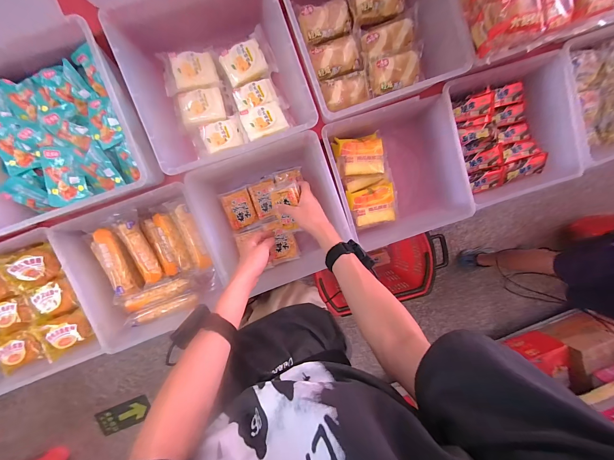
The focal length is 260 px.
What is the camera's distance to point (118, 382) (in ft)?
4.667

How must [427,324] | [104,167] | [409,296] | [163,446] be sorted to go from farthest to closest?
1. [427,324]
2. [409,296]
3. [104,167]
4. [163,446]

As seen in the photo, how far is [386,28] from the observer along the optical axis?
55.7 cm

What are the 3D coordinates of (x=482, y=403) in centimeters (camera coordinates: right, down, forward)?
(15.0, 14.9, 22.5)

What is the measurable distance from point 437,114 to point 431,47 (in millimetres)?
137

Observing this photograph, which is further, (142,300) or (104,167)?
(142,300)

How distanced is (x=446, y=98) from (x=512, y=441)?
0.617 meters

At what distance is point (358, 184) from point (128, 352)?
1.559 metres

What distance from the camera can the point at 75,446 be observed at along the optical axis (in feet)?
4.494

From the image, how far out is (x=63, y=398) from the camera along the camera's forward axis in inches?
52.27

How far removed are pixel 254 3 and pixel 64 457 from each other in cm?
213.6

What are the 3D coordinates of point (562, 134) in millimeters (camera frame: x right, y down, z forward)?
(629, -234, 644)

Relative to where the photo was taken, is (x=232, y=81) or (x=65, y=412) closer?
(x=232, y=81)

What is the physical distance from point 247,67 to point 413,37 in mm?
362

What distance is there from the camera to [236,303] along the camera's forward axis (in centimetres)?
44.5

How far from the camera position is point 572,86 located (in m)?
0.615

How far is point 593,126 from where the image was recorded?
667mm

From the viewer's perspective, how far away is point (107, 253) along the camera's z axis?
586 millimetres

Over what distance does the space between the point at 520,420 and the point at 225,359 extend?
35.7 centimetres

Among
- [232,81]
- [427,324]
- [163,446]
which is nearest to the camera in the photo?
[163,446]

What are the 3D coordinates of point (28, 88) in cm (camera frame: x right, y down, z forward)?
(-52.4, -26.7, 49.4)

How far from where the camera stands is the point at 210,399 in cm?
36.3

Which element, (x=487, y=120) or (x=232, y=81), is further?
(x=487, y=120)
